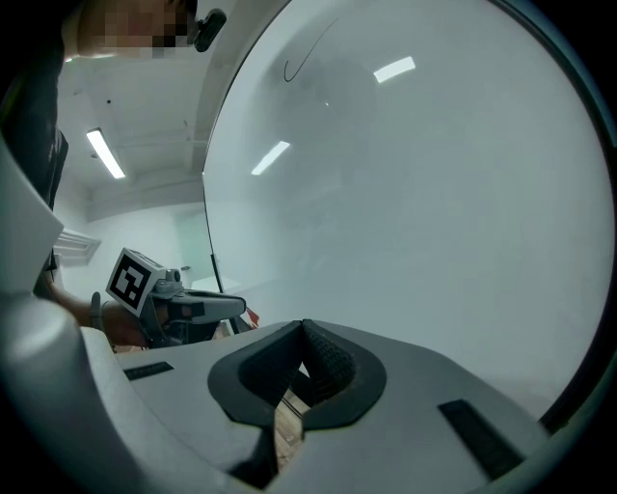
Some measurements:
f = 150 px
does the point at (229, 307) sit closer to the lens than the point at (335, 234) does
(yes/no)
no
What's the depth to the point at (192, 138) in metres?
1.649 metres
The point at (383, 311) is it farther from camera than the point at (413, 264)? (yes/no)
yes
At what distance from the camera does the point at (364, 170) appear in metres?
0.118 metres
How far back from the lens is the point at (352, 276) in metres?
0.149 metres
